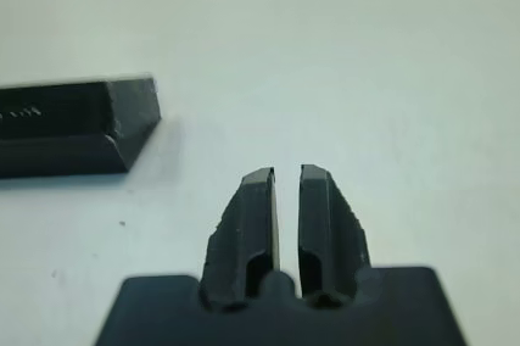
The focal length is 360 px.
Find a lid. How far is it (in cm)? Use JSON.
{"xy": [20, 110], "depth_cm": 20.1}
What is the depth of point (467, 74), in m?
0.252
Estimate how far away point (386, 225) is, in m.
0.170
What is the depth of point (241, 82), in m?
0.275
